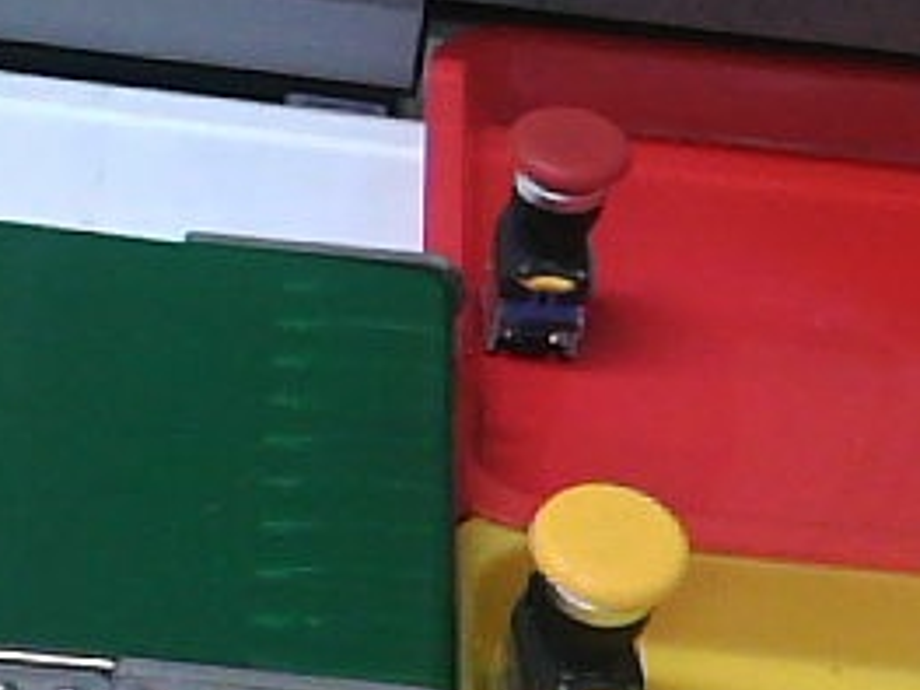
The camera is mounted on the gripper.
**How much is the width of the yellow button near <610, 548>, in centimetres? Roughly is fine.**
roughly 4 centimetres

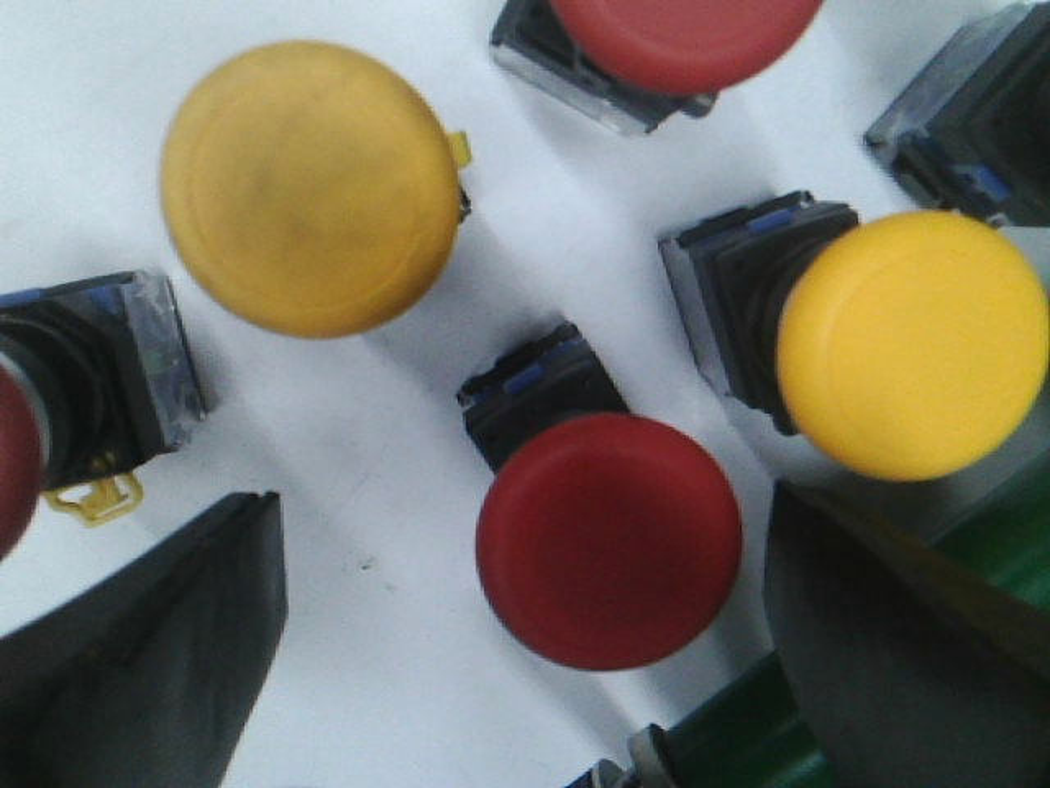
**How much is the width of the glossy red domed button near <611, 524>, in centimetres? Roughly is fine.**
roughly 4 centimetres

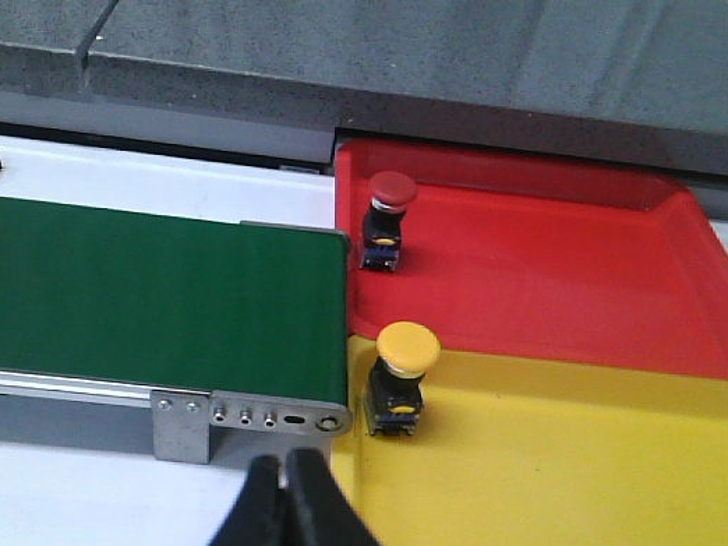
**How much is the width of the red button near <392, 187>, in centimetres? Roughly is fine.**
roughly 3 centimetres

